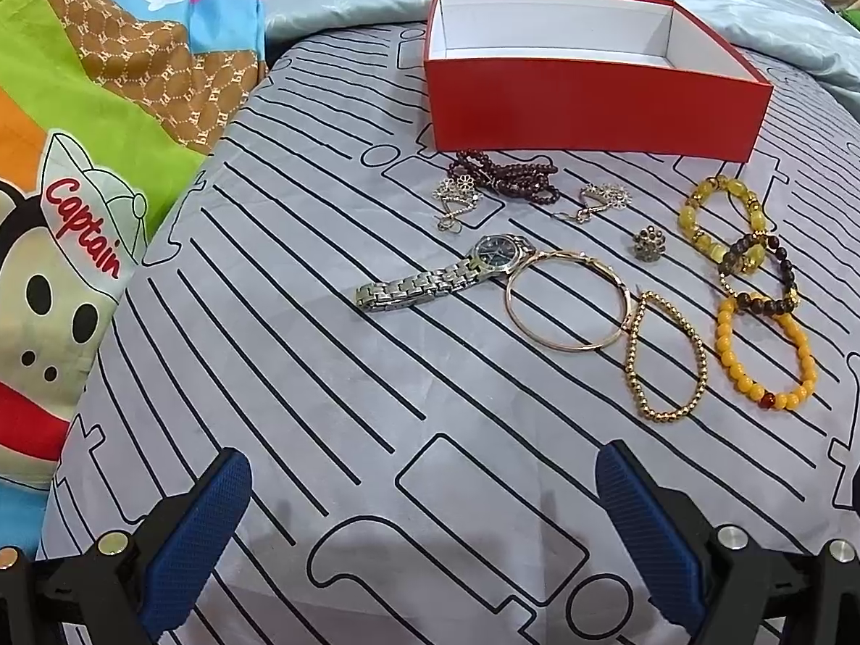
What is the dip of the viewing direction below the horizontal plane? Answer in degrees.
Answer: 57
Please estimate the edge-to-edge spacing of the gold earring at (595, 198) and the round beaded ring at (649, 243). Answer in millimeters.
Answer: 29
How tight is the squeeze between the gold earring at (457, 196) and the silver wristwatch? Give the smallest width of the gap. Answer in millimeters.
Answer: 21
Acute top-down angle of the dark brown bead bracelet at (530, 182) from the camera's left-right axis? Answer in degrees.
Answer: 27
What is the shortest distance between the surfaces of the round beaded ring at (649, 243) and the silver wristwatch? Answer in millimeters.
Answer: 54
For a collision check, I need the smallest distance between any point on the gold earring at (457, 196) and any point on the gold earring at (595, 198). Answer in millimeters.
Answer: 45
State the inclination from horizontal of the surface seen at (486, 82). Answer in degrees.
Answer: 90
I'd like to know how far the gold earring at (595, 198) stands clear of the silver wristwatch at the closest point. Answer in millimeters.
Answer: 31
